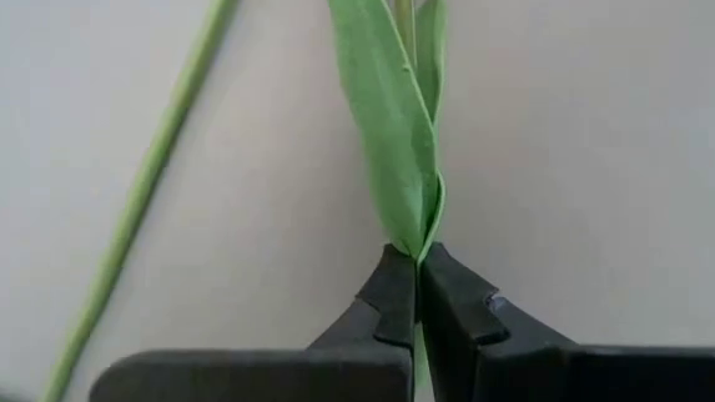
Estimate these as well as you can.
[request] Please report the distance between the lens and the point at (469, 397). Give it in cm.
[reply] The distance between the lens and the point at (469, 397) is 6.0 centimeters.
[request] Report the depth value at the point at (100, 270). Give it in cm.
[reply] Relative to the camera, the point at (100, 270) sits at a depth of 12.5 centimeters.
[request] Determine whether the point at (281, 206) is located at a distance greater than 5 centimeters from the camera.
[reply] Yes.
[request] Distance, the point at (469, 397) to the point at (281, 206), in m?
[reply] The actual distance between the point at (469, 397) and the point at (281, 206) is close to 0.085 meters.
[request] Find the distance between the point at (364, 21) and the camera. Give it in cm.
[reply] The distance between the lens and the point at (364, 21) is 9.8 centimeters.
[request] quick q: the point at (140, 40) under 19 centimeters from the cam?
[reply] Yes.
